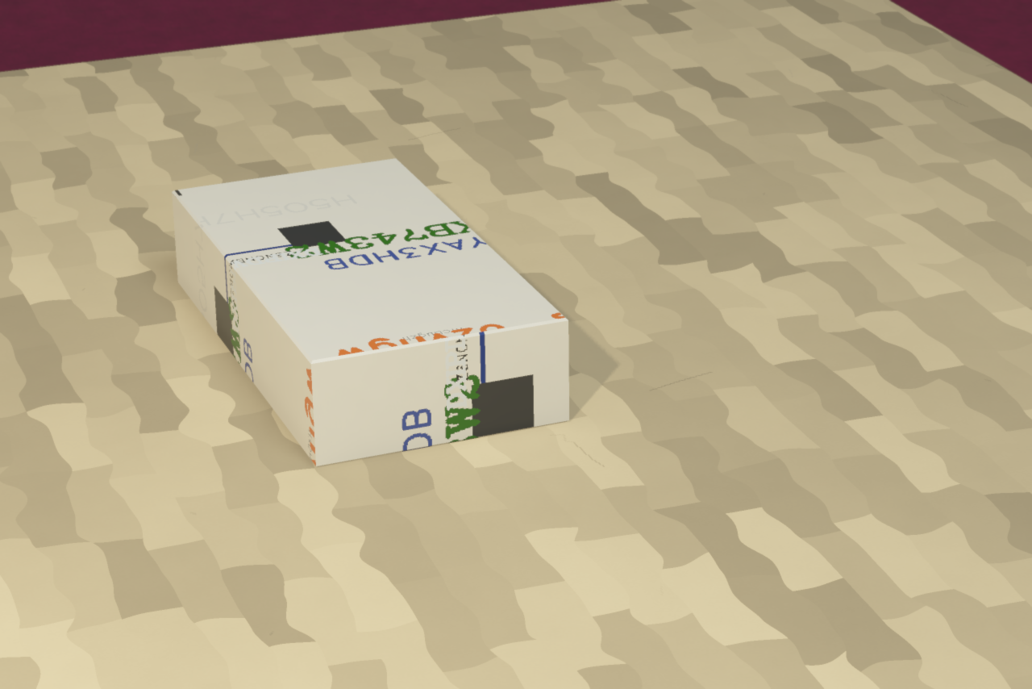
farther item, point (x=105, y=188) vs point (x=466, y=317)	Point (x=105, y=188).
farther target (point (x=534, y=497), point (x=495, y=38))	Point (x=495, y=38).
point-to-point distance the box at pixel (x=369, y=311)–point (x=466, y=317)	1.3 inches.
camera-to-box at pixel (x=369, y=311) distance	35.4 inches.
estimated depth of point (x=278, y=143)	46.0 inches.
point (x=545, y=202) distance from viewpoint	43.2 inches.
